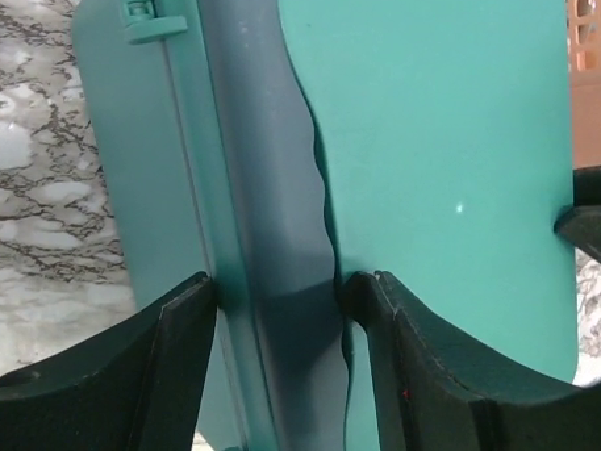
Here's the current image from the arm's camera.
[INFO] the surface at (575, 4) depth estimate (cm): 39.2
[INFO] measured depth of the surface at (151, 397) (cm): 9.0
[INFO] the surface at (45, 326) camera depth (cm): 24.5
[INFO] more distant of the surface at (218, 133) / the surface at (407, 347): surface at (218, 133)
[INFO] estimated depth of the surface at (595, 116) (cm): 40.0
